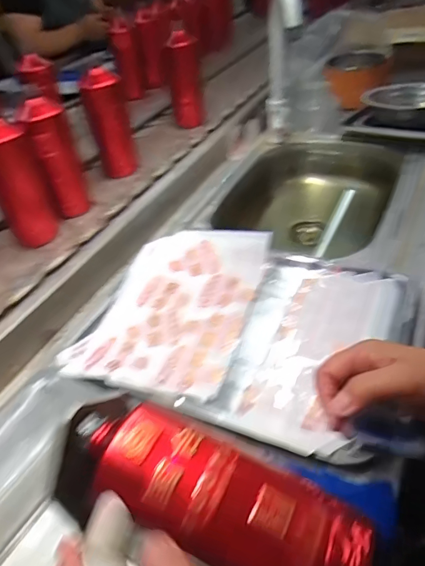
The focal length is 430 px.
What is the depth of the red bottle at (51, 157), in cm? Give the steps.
Edge pixels: (33, 97), (86, 213)
Actual span ≈ 21.5 cm
Apparent span = √((86 - 33)² + (213 - 97)²) = 128 px
Distance from the camera = focal length × actual span / apparent span = 430 × 21.5 / 128 = 72.2 cm
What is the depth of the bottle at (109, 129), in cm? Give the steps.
Edge pixels: (94, 67), (123, 178)
Actual span ≈ 21.9 cm
Apparent span = √((123 - 94)² + (178 - 67)²) = 115 px
Distance from the camera = focal length × actual span / apparent span = 430 × 21.9 / 115 = 81.9 cm
